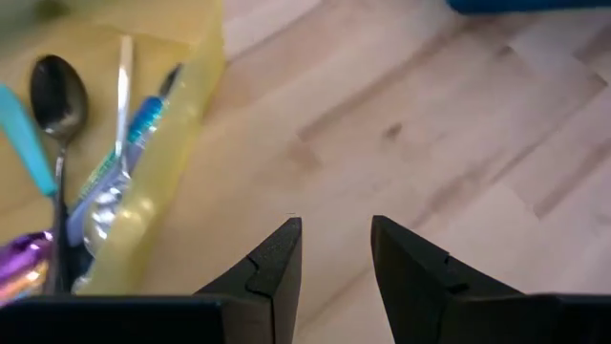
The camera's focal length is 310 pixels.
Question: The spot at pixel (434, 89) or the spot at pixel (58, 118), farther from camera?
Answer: spot at pixel (434, 89)

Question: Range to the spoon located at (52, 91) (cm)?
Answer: 23.2

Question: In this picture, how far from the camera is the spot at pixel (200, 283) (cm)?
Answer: 21.5

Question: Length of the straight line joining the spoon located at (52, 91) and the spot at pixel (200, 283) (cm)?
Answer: 18.3

